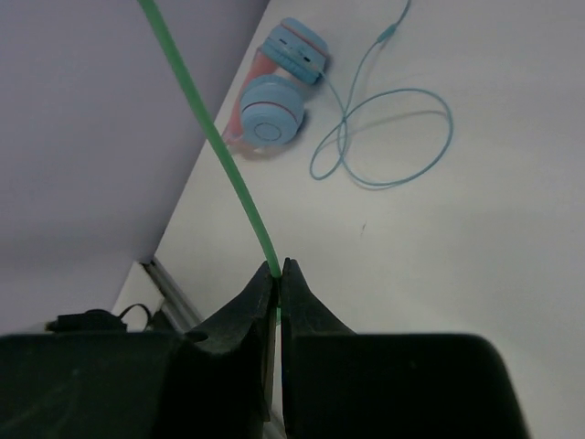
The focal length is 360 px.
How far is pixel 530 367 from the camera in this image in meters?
0.21

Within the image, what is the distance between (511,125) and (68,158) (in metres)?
0.64

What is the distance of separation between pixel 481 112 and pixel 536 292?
0.473 feet

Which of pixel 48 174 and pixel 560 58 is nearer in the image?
pixel 560 58

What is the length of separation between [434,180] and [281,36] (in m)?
0.24

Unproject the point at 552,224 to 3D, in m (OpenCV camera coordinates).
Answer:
(0.160, 0.001, 0.222)

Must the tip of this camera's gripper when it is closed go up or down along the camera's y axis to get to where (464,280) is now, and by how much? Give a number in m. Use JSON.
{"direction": "down", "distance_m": 0.021}

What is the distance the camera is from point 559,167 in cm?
22.9

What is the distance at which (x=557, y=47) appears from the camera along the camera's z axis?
255mm

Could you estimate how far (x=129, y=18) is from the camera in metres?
0.60

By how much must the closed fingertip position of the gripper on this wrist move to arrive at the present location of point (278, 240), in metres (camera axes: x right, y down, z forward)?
(-0.013, 0.002, 0.263)

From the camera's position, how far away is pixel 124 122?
25.18 inches

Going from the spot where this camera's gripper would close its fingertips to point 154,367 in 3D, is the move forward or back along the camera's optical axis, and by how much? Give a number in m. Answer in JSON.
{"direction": "back", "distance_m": 0.118}

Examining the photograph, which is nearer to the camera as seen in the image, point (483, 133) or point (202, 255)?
point (483, 133)

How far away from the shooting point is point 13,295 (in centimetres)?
61.3

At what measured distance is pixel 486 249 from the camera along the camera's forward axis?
24.6 cm

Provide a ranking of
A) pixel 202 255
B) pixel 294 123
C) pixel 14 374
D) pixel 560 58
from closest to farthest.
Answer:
pixel 14 374 → pixel 560 58 → pixel 294 123 → pixel 202 255

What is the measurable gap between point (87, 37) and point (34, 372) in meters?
0.70

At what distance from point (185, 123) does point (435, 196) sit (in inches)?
21.69

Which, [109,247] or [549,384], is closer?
[549,384]

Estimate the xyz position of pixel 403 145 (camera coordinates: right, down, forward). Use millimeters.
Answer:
(99, -69, 326)

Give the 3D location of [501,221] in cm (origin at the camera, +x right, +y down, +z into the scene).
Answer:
(14.1, 0.0, 24.4)

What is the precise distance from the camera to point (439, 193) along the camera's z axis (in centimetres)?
28.6

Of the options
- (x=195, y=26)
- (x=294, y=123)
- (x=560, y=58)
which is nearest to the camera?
(x=560, y=58)

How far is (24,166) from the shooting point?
575 mm

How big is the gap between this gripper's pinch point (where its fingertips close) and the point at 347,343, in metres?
0.12

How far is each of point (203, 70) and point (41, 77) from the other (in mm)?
265
